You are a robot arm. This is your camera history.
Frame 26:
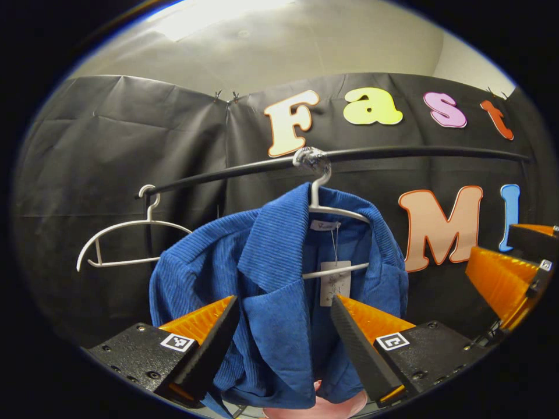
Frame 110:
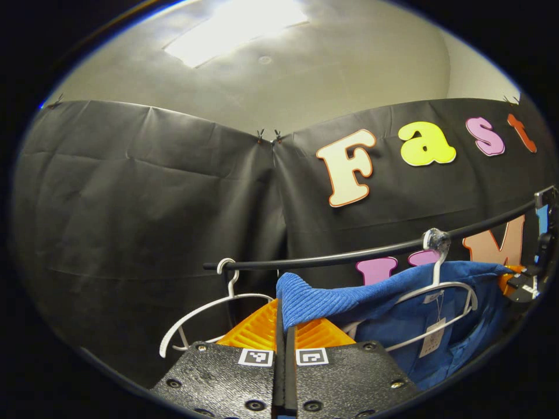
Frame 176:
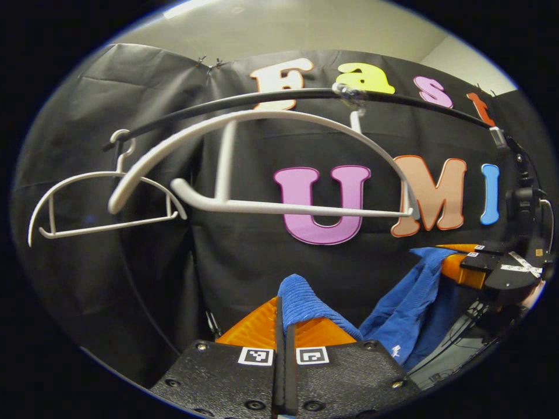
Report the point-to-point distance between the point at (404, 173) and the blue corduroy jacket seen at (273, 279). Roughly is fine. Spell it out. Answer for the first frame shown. Fifty-six centimetres
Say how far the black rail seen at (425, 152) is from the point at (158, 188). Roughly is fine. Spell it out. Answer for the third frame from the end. Forty-eight centimetres
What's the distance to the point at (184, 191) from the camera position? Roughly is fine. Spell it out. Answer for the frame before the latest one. Fifty-three centimetres
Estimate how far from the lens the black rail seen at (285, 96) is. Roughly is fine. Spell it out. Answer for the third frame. Nineteen centimetres
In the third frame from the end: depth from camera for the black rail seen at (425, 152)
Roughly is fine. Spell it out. Nineteen centimetres
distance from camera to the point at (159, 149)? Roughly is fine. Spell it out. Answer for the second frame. Fifty centimetres
